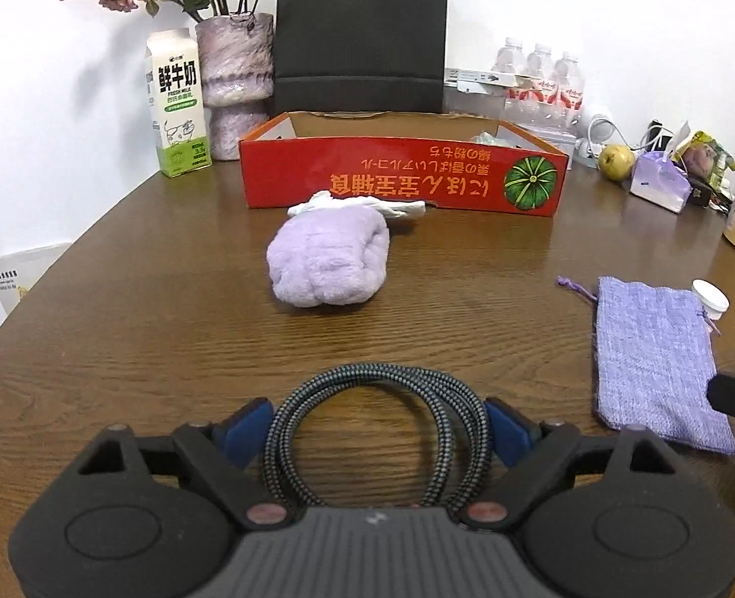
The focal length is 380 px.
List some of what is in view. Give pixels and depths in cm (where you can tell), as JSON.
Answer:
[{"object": "milk carton", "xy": [177, 118], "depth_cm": 45.6}, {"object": "rolled purple fluffy cloth", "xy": [330, 259], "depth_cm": 19.0}, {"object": "coiled black braided cable", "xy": [377, 424]}, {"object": "red cardboard box", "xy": [403, 174], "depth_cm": 34.1}]

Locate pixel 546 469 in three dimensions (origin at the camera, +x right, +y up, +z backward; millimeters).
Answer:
(40, -38, -71)

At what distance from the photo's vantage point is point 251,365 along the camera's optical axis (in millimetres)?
188

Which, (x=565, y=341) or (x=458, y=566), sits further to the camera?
(x=565, y=341)

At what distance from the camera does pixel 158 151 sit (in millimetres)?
493

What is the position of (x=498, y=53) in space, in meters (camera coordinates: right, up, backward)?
(0.238, 0.459, -0.564)

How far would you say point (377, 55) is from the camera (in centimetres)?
47.3

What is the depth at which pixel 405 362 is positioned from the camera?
190 millimetres

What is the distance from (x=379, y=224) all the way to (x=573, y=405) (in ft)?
0.542

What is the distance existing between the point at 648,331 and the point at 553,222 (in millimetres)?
184

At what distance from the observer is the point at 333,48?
0.464 metres

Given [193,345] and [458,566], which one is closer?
[458,566]

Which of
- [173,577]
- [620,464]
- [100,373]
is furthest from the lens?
[100,373]

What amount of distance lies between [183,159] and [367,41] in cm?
32.4

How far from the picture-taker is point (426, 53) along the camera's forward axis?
469mm

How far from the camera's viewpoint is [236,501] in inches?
2.42

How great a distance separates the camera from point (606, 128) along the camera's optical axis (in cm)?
57.6

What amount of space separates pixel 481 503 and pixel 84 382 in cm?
21.7
